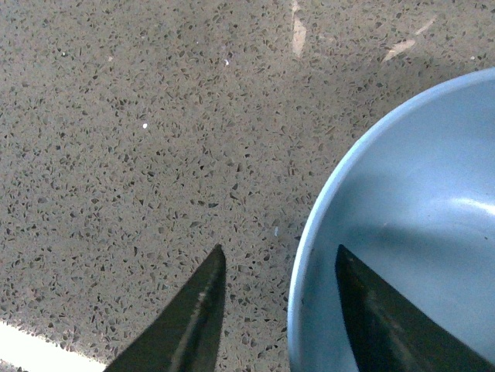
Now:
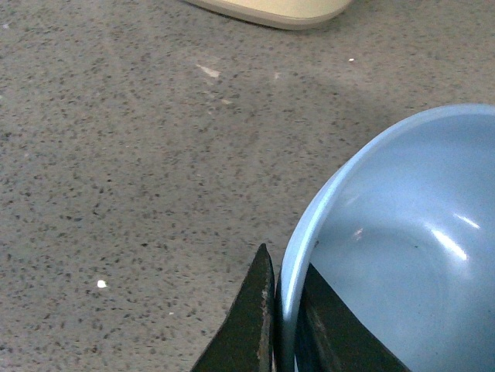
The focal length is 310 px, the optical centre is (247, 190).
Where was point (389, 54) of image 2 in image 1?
out of view
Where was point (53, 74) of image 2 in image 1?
[168, 28]
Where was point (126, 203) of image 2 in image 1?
[271, 184]
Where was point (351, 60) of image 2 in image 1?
out of view
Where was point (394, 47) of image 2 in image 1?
out of view
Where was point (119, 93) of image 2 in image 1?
[248, 46]
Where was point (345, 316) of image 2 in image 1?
on the gripper
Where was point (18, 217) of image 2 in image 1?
[144, 202]
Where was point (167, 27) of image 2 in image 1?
out of view
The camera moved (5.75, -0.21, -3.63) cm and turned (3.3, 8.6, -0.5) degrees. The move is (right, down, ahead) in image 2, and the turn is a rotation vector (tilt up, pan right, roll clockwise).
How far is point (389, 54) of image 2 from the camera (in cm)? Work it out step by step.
Match in image 1: out of view, so can't triangulate
Depth ≈ 21.5 cm
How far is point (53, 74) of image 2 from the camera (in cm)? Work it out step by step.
Match in image 1: (168, 28)
Lens distortion: small
Without the rotation = (168, 28) rotated by (-3.3, -8.6, 0.5) degrees = (121, 42)
Parallax in x = 121 - 53 = 68 px
Pixels from centre = 121 - 247 = -126 px
Depth = (focal length * move right - pixels from centre * move ahead) / parallax = (310 * 5.75 - (-126) * (-3.63)) / 68 = (1782.5 - 457.38) / 68 = 1325.12 / 68 = 19.5 cm
